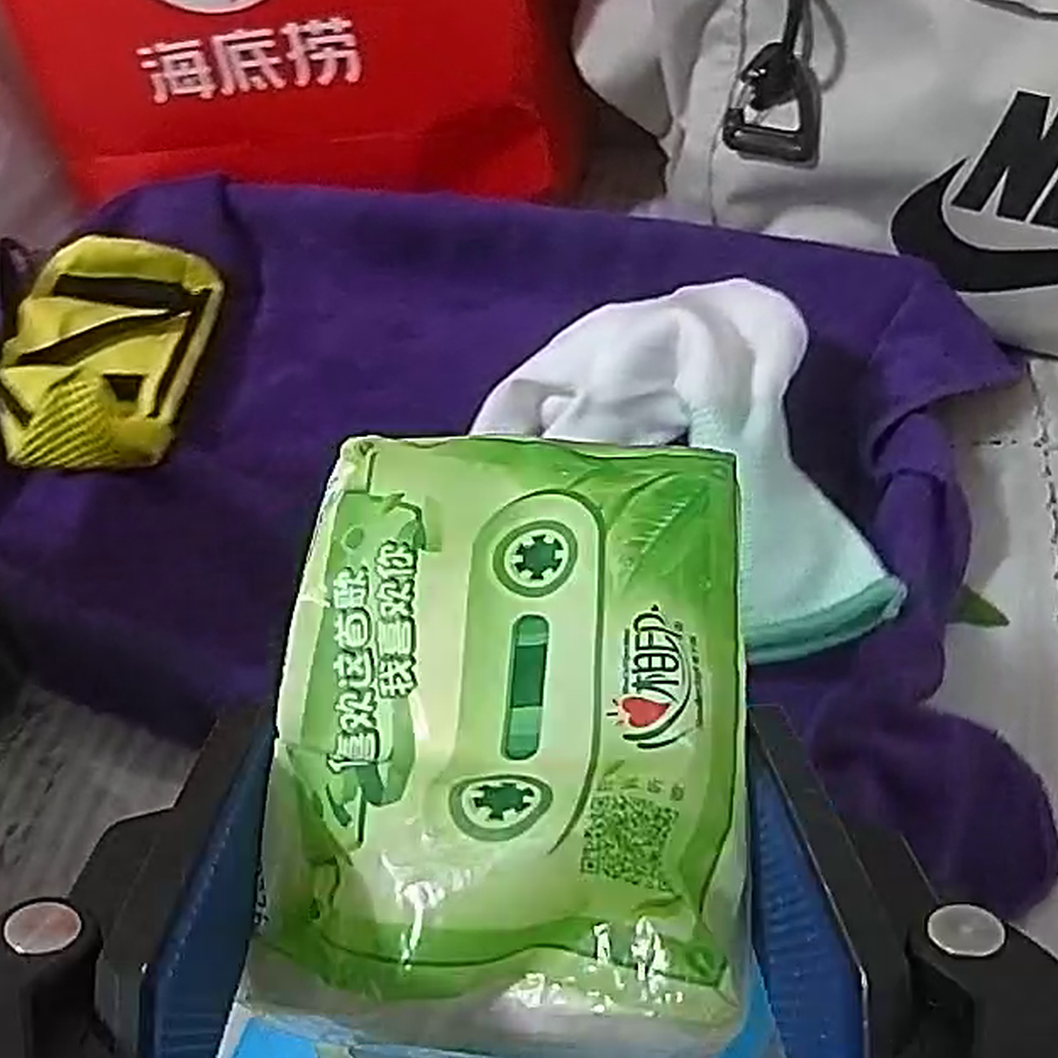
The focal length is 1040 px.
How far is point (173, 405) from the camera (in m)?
0.345
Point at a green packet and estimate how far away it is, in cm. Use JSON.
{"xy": [505, 789], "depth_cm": 10.0}
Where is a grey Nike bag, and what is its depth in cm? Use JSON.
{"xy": [1052, 48], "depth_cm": 26.7}
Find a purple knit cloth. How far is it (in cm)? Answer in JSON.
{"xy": [364, 315], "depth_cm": 39.1}
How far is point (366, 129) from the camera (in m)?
0.391
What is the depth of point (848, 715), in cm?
21.2
